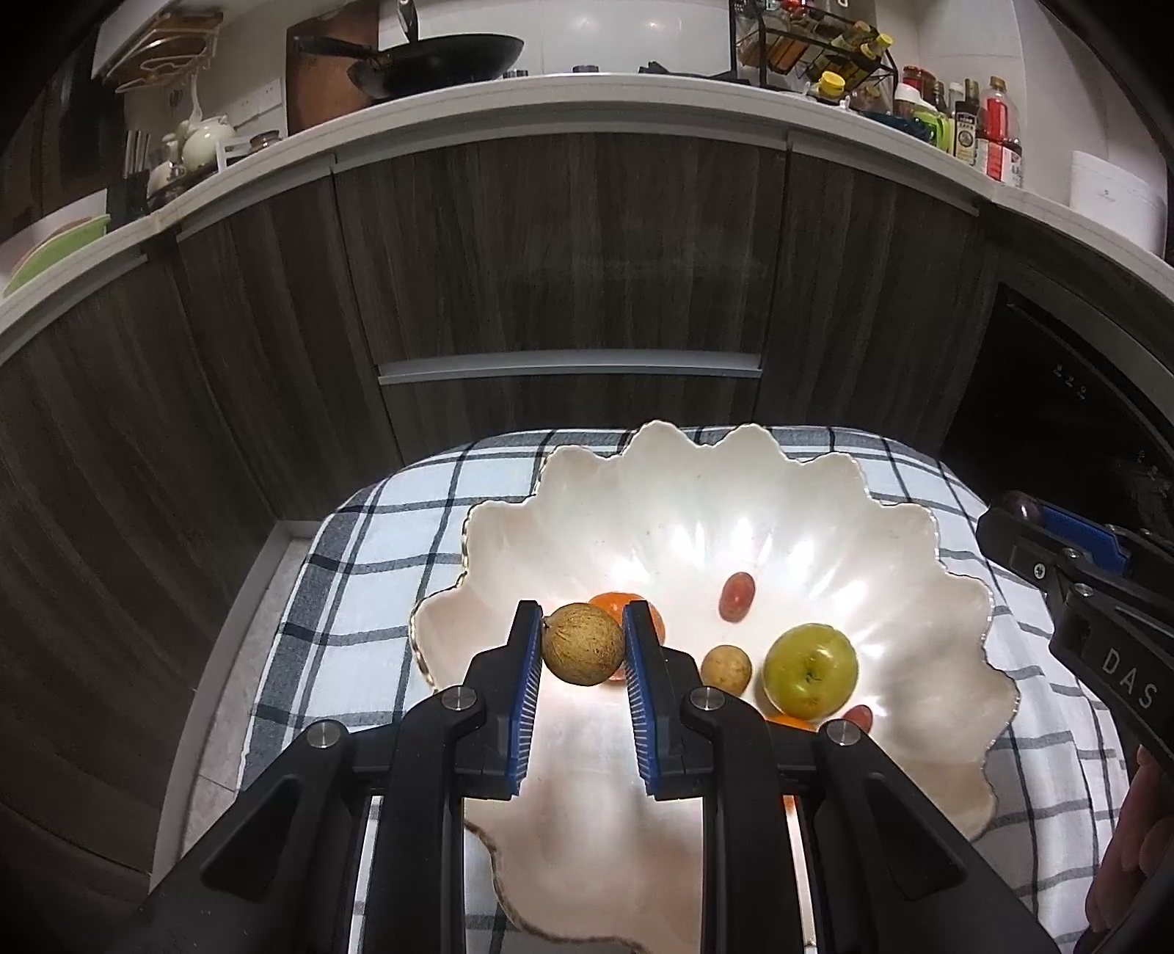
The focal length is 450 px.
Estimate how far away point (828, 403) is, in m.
0.652
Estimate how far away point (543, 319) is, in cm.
58.2
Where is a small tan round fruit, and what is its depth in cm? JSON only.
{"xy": [580, 637], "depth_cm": 10.5}
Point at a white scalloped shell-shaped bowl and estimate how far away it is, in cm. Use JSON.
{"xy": [593, 859], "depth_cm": 14.0}
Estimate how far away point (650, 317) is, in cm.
57.7
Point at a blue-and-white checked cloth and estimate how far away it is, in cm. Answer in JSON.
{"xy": [340, 660], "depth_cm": 22.3}
